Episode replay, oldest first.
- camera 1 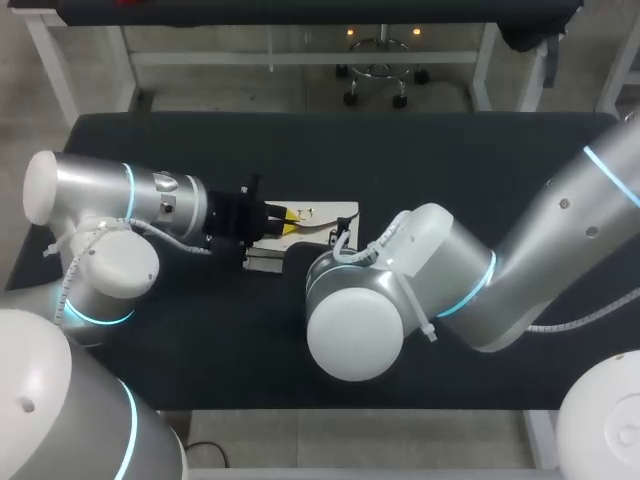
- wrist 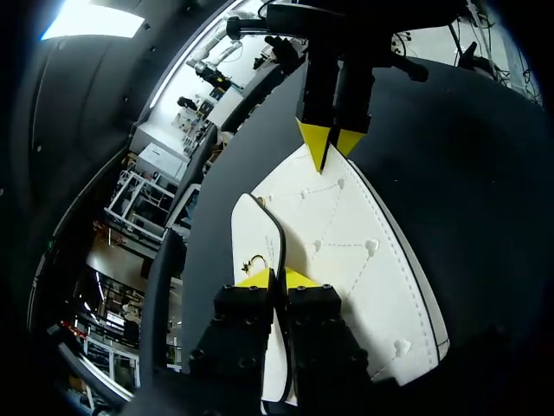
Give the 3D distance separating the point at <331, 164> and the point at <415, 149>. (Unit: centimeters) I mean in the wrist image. ~9.1cm.
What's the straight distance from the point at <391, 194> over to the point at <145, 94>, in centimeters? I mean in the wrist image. ~610.9cm.
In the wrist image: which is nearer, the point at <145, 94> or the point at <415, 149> The point at <415, 149>.
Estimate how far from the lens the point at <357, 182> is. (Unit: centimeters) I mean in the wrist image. ~10.4cm.
